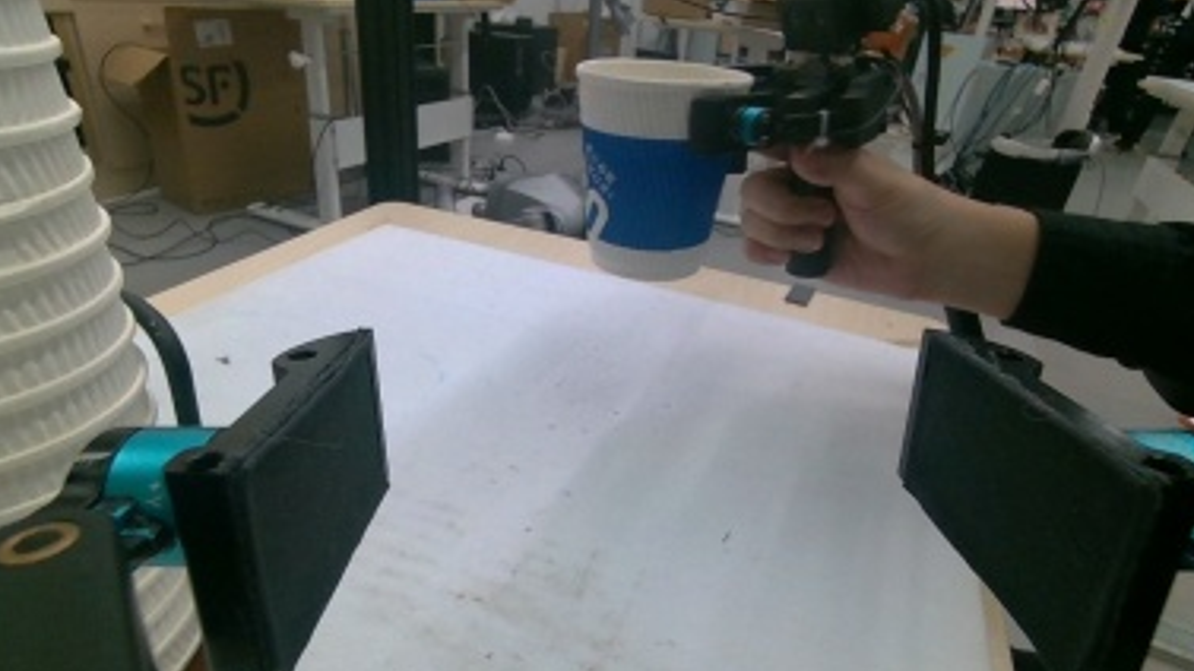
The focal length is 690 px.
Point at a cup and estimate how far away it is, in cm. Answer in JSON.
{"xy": [654, 181], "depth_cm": 30.1}
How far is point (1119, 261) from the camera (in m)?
0.348
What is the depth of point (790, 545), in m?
0.323
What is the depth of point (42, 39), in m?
0.153
